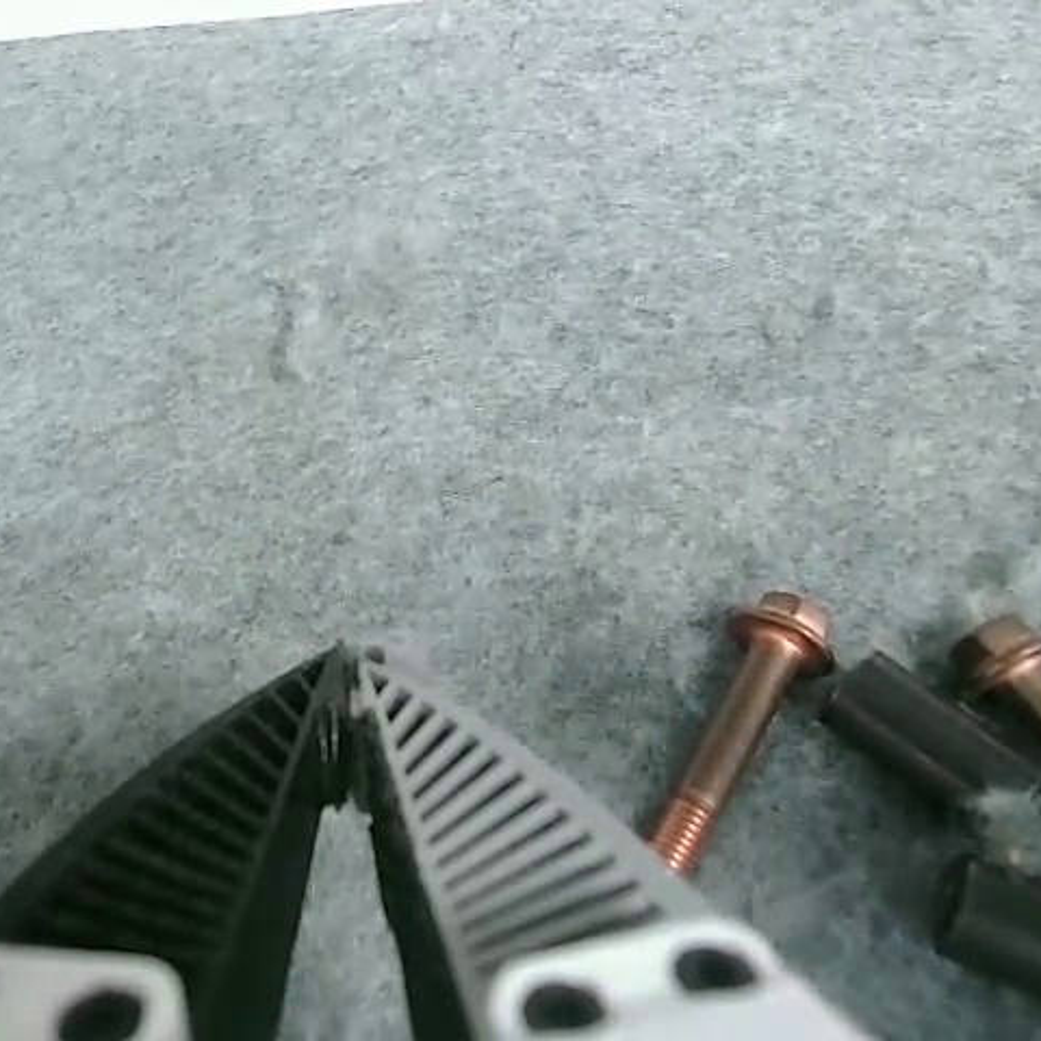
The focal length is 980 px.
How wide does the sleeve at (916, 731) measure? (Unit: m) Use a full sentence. Measured across, the sleeve at (916, 731) comes to 0.015 m.
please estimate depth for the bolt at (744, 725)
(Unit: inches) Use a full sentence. The camera sees the bolt at (744, 725) at a depth of 7.1 in.
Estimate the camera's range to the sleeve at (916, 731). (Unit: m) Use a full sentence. The estimated depth of the sleeve at (916, 731) from the camera is 0.171 m.
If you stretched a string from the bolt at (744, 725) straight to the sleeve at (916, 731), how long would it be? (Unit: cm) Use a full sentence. The distance separating the bolt at (744, 725) and the sleeve at (916, 731) is roughly 2.8 cm.
